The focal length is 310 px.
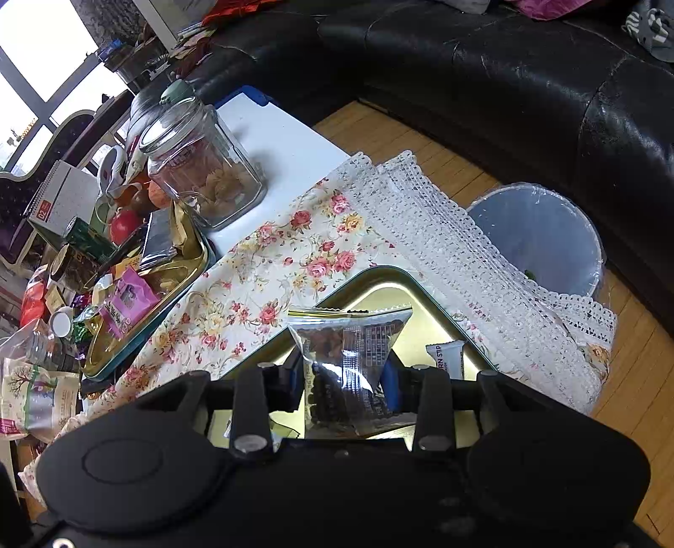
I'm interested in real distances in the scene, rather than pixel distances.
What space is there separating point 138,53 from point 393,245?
220.6 centimetres

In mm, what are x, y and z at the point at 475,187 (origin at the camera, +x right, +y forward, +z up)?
(328, 724, 225)

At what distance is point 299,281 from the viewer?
1.238 feet

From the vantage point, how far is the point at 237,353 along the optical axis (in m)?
0.358

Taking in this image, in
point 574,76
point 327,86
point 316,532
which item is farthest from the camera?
point 327,86

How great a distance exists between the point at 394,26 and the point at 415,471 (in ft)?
2.640

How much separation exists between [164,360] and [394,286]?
1.092 feet

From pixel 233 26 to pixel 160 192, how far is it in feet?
3.538

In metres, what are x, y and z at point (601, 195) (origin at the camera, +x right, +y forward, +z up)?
(0.422, 0.376, 0.133)

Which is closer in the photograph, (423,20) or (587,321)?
(587,321)

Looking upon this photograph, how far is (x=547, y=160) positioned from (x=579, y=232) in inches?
7.36

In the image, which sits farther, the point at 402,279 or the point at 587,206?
the point at 587,206

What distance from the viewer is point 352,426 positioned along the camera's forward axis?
11.5cm

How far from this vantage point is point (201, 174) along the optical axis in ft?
1.303

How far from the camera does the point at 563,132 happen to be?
0.369 metres

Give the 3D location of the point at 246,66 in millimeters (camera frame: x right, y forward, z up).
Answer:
(-302, 768, 641)

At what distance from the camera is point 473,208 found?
1.309 feet

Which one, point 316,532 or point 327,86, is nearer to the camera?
point 316,532

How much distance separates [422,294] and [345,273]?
98 mm

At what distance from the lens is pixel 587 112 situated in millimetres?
307

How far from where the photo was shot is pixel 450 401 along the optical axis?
0.074 meters

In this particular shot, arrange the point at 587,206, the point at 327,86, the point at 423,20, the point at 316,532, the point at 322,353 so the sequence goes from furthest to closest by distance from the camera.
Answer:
the point at 327,86
the point at 423,20
the point at 587,206
the point at 322,353
the point at 316,532

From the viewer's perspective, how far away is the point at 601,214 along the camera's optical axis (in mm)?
404
